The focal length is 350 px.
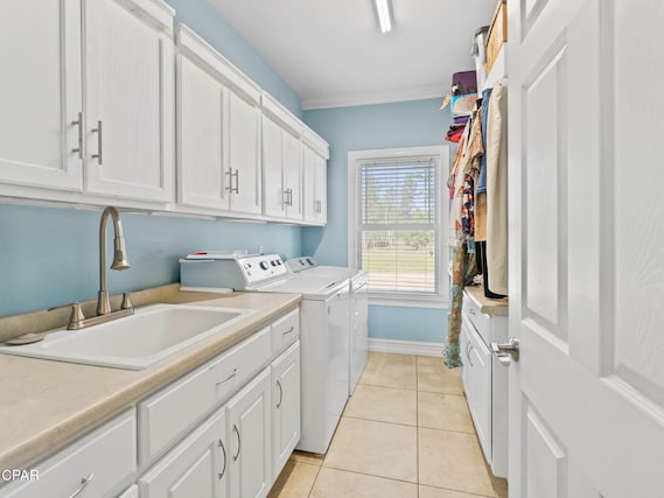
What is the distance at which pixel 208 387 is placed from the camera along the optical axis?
1094mm

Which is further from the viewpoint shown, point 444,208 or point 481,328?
point 444,208

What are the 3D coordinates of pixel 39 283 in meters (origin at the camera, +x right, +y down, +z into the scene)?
(-1.06, 0.13, 1.25)

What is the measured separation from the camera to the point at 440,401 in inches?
102

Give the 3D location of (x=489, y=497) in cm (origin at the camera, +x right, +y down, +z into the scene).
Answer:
(75, 119, 167)

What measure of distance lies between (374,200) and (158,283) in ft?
8.05

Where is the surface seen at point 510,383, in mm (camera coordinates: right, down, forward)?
(525, 394, 1026)

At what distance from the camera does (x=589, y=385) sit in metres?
0.59

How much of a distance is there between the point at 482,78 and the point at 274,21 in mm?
1447

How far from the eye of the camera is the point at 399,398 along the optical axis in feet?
8.69

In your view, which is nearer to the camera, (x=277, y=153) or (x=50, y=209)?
(x=50, y=209)

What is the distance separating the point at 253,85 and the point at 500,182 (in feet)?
4.94

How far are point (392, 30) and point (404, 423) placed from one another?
108 inches

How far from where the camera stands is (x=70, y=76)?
39.7 inches

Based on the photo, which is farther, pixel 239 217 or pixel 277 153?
pixel 277 153

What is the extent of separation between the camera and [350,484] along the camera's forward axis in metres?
1.75

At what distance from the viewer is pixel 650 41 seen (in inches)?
17.9

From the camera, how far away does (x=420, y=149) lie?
3.52 meters

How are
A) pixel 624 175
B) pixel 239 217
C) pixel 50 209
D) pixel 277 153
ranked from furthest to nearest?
pixel 277 153 → pixel 239 217 → pixel 50 209 → pixel 624 175

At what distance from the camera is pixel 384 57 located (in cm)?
288

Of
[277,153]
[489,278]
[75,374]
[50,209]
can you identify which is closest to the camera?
[75,374]

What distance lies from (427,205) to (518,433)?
2854 mm

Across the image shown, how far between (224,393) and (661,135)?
1.26 metres
